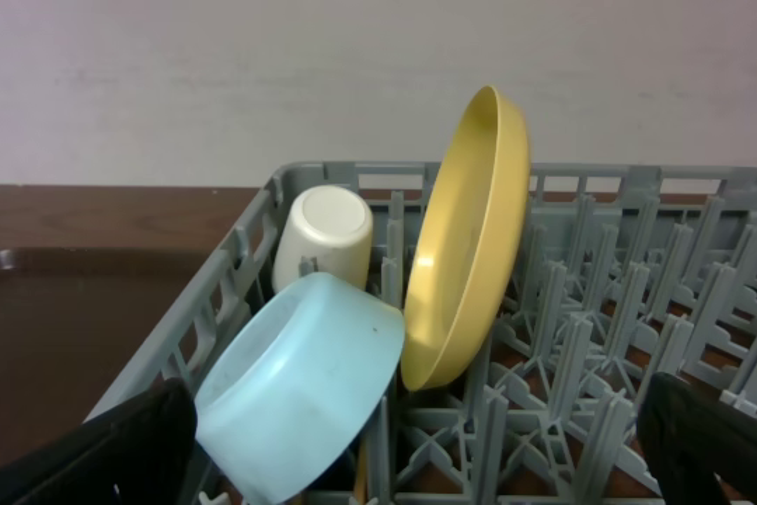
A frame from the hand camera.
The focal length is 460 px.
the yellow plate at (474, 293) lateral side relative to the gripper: right
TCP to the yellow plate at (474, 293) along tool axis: 98 mm
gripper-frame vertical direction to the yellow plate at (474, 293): down
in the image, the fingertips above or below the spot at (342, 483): above
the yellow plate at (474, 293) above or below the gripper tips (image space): above
